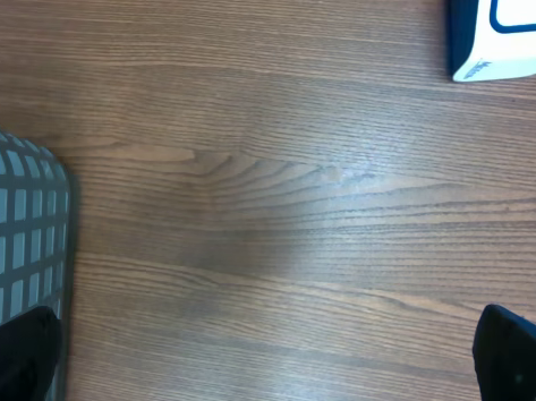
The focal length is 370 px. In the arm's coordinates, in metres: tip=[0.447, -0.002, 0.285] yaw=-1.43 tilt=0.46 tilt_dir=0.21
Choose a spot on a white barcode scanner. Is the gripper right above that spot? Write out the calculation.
White barcode scanner: at (516, 34)
Where the gripper would land: (263, 231)
Offset right in the picture ≈ 0.211 m
Offset up in the picture ≈ 0.174 m
Picture right, in the arm's axes = (cos(yaw), sin(yaw)) = (cos(-1.43), sin(-1.43)) = (0.140, -0.990)
Picture up, in the arm's axes = (-sin(yaw), cos(yaw)) = (0.990, 0.140)
Move = offset right × picture right + offset up × picture up = 0.211 × (0.140, -0.990) + 0.174 × (0.990, 0.140) = (0.202, -0.185) m
Goal = tip + move = (0.447, -0.002) + (0.202, -0.185) = (0.649, -0.187) m
Length of the move = √(0.202² + (-0.185)²) = 0.274 m
Lined up (within 0.02 m)? 0.274 ≥ 0.02, so no
